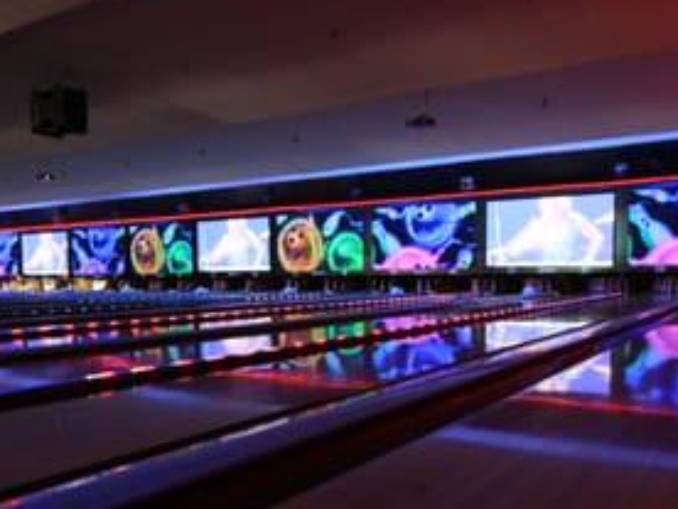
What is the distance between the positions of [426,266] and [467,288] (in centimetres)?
69

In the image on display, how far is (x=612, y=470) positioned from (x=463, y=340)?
7.86 feet

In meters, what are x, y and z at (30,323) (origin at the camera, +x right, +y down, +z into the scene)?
(-2.28, 0.52, 5.49)

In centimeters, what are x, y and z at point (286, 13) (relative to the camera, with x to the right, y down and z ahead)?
(-33, -148, 487)

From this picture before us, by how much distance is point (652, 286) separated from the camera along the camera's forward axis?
9.46 metres

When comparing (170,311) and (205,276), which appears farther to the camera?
(205,276)

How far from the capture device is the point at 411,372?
2.65 meters

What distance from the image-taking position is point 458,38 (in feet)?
17.1

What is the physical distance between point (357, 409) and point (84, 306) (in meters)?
6.56

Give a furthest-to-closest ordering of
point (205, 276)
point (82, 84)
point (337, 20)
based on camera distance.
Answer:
point (205, 276) > point (82, 84) > point (337, 20)

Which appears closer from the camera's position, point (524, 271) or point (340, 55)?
point (340, 55)

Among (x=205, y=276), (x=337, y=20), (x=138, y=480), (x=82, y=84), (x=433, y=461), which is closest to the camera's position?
(x=138, y=480)

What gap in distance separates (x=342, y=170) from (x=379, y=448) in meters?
10.0

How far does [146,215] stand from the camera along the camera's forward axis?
14.0m

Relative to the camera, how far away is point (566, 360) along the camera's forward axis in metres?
3.17

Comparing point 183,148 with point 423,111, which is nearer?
point 423,111

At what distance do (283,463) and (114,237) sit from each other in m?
13.7

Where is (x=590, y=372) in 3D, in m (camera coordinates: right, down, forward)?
(0.92, 0.43, 2.68)

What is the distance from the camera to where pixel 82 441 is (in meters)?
1.66

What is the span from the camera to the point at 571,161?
9701mm

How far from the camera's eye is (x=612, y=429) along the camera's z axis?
1718 millimetres

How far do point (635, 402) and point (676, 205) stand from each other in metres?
7.61

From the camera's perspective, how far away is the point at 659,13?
4.76 m
